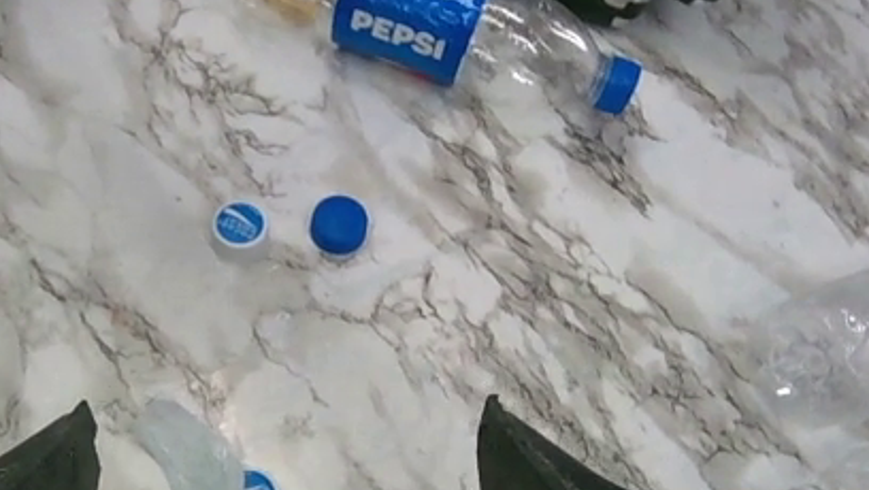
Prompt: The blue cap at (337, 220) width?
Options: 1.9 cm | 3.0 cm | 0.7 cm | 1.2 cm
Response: 3.0 cm

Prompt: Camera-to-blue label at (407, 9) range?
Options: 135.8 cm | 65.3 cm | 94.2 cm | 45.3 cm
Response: 45.3 cm

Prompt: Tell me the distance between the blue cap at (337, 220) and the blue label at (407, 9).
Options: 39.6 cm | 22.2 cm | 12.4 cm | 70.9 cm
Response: 12.4 cm

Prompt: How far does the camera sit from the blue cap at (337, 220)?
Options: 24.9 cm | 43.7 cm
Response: 43.7 cm

